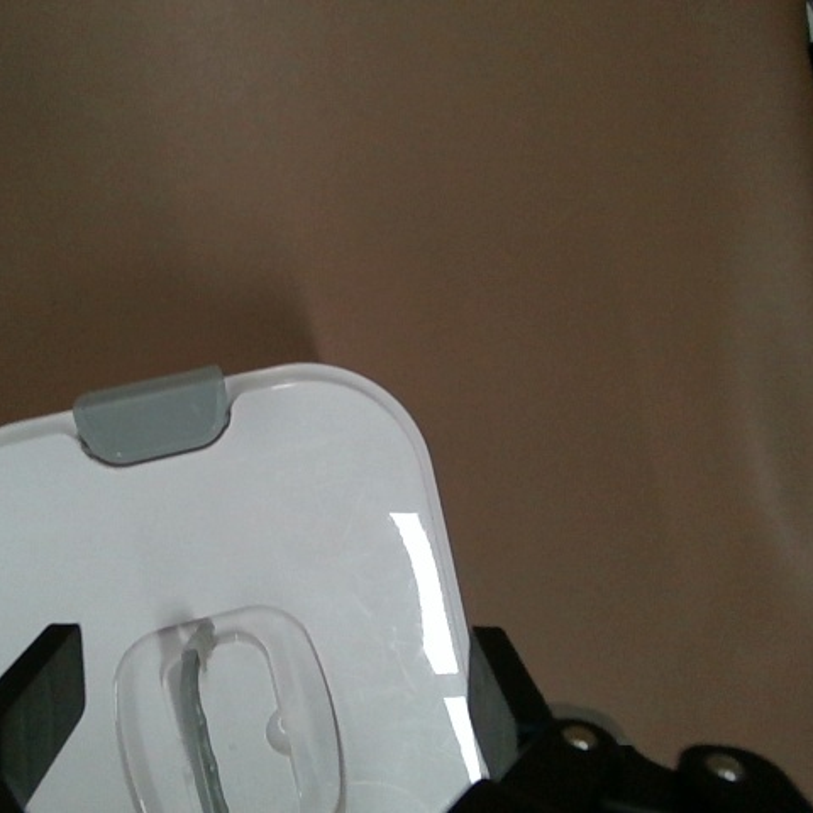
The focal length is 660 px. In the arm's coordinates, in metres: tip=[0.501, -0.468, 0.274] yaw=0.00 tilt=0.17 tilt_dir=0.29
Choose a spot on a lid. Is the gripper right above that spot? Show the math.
Lid: pixel (278, 490)
Going straight down, the gripper lands at: (245, 543)
Offset right in the picture ~ 0.015 m
Offset up in the picture ~ 0.023 m
Picture right, in the arm's axes = (cos(yaw), sin(yaw)) = (cos(0.00), sin(0.00)) = (1.000, 0.000)
Picture up, in the arm's axes = (-sin(yaw), cos(yaw)) = (0.000, 1.000)
Move = offset right * picture right + offset up * picture up = 0.015 * (1.000, 0.000) + 0.023 * (0.000, 1.000) = (0.015, 0.023) m
Target = tip + move = (0.501, -0.468) + (0.015, 0.023) = (0.516, -0.445) m
Distance to move = sqrt(0.015**2 + 0.023**2) = 0.027 m
Lined up (within 0.02 m)? 0.027 >= 0.02, so no
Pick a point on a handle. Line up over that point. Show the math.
Handle: pixel (204, 732)
Going straight down, the gripper lands at: (245, 543)
Offset right in the picture ~ -0.021 m
Offset up in the picture ~ -0.085 m
Picture right, in the arm's axes = (cos(yaw), sin(yaw)) = (cos(0.00), sin(0.00)) = (1.000, 0.000)
Picture up, in the arm's axes = (-sin(yaw), cos(yaw)) = (0.000, 1.000)
Move = offset right * picture right + offset up * picture up = -0.021 * (1.000, 0.000) + (-0.085) * (0.000, 1.000) = (-0.021, -0.085) m
Target = tip + move = (0.501, -0.468) + (-0.021, -0.085) = (0.480, -0.553) m
Distance to move = sqrt((-0.021)**2 + (-0.085)**2) = 0.088 m
Lined up before the move (within 0.02 m)? 0.088 >= 0.02, so no
